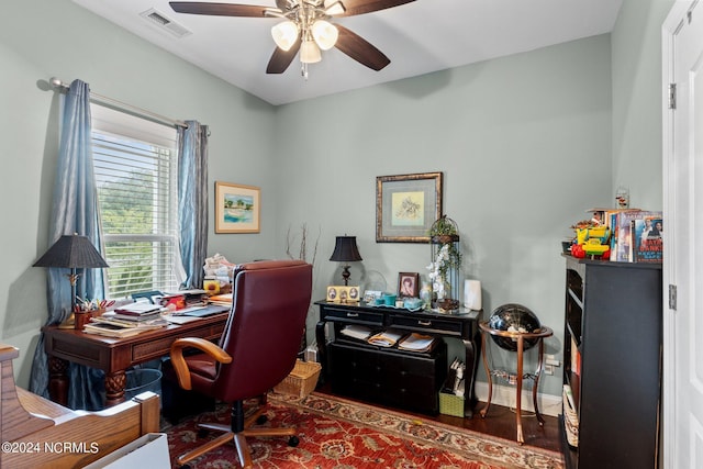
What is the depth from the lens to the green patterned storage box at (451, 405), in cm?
270.5
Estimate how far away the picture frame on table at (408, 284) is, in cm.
322.4
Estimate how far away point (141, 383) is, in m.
2.566
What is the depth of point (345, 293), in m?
3.275
